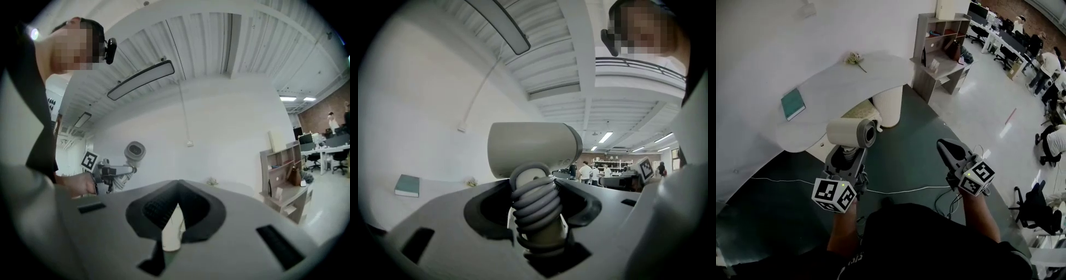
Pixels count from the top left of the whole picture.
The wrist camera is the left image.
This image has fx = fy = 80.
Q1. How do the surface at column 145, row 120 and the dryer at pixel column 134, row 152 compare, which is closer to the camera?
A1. The dryer at pixel column 134, row 152 is the nearer one.

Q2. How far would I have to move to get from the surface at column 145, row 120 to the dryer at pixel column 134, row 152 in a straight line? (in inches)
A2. Estimated: 55.8 inches.

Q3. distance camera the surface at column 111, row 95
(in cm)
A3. It's 110.4 centimetres away.

